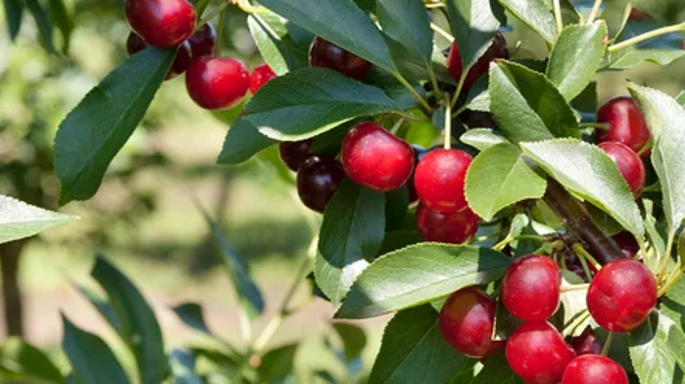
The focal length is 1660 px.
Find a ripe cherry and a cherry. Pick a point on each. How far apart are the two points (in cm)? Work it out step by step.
Ripe cherry: at (377, 157), depth ≈ 47.5 cm
Cherry: at (622, 294), depth ≈ 43.9 cm
Gap in the image plane ≈ 7.7 cm
Depth gap = 47.5 − 43.9 = 3.6 cm
Total distance = √(gap in the image plane² + depth gap²) = √(7.7² + 3.6²) = 8.5 cm
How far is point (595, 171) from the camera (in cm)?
44.9
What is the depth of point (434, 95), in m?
0.504
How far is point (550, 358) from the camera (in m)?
0.463
